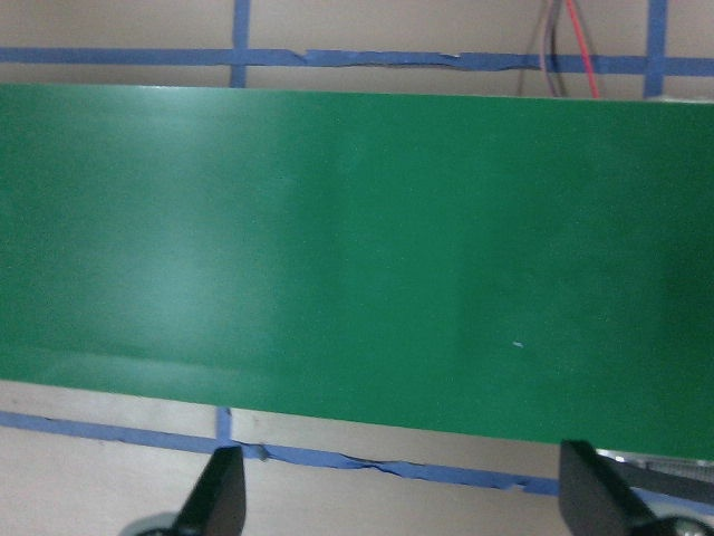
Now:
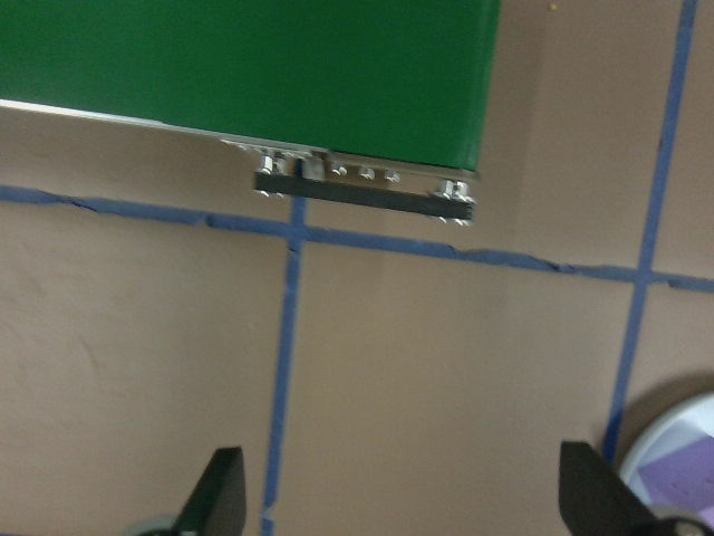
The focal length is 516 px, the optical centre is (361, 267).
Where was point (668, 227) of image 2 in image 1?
out of view
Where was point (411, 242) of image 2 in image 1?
out of view
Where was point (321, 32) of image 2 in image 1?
out of view
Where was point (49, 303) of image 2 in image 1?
out of view
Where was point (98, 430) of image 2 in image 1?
out of view
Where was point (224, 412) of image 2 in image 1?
out of view
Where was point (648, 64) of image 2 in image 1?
out of view
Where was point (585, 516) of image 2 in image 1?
on the gripper
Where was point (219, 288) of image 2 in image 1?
out of view
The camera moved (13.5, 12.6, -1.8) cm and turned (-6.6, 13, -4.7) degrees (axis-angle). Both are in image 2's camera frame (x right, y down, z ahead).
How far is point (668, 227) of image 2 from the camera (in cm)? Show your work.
Same point in image 1: out of view, so can't triangulate
Depth: about 35.9 cm
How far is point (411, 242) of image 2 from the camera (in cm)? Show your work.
Same point in image 1: out of view, so can't triangulate
Depth: about 35.1 cm
